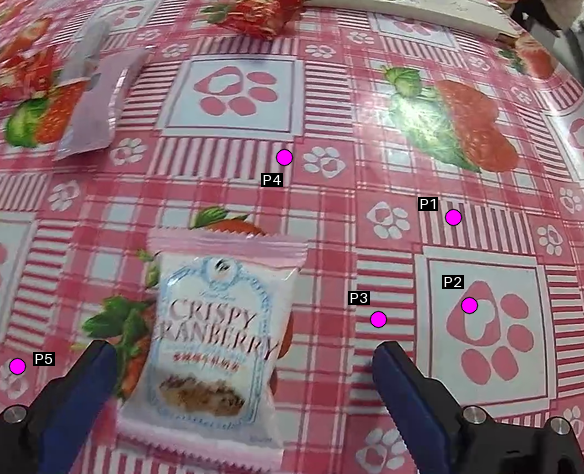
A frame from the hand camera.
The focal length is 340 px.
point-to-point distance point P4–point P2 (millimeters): 103
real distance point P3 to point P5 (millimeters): 149
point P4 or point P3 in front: point P3
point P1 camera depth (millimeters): 142
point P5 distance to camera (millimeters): 101
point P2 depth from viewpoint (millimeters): 124
